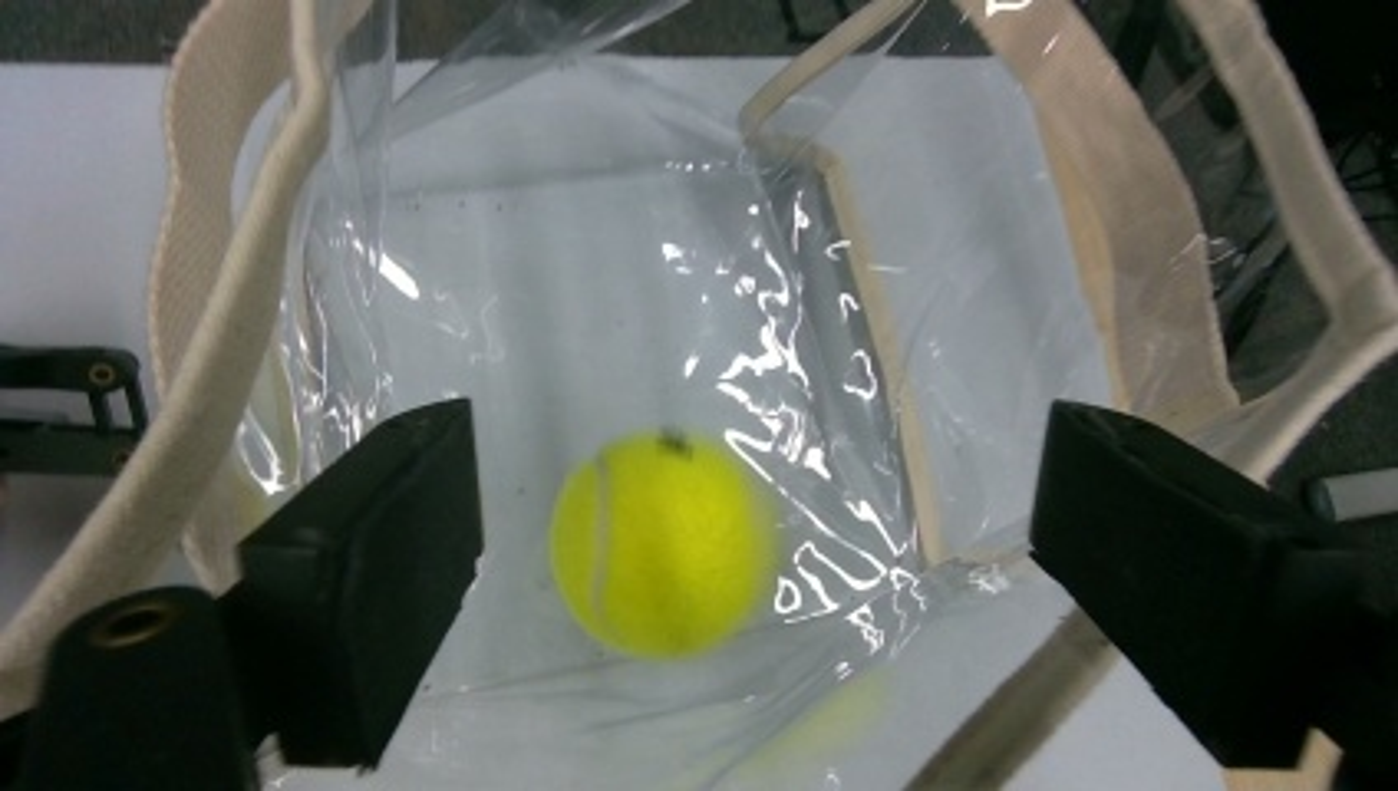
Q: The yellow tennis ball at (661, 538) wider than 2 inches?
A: Yes.
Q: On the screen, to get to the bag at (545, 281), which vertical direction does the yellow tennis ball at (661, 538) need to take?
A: Up.
